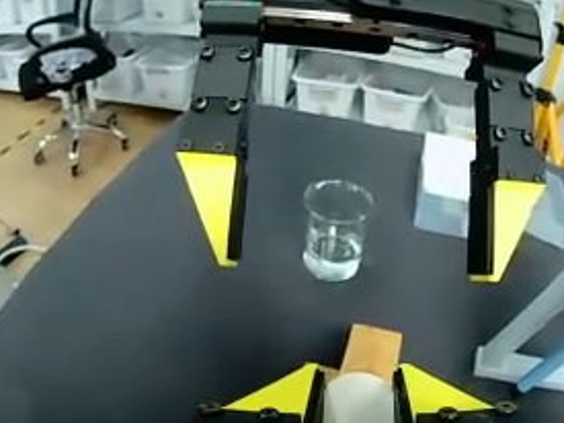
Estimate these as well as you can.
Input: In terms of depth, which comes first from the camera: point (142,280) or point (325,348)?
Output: point (325,348)
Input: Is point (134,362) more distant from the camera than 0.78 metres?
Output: no
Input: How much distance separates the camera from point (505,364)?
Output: 0.330 metres
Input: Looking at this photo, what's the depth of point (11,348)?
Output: 0.353 metres
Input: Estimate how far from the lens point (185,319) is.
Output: 0.394 metres
